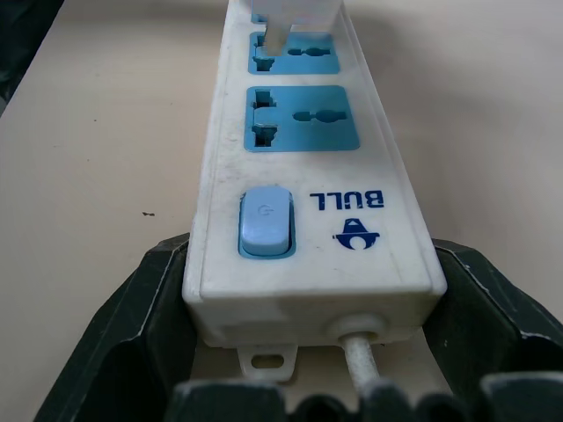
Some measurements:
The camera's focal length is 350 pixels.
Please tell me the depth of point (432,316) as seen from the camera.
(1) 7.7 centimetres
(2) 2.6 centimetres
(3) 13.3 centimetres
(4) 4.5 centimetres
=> 1
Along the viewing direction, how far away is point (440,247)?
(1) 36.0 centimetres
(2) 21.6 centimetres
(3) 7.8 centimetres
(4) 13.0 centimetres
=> 3
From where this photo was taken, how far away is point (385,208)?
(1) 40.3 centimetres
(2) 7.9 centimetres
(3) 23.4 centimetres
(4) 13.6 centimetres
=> 2
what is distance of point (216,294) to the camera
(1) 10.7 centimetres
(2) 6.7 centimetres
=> 2
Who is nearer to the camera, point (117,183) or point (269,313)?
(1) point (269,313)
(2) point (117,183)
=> 1
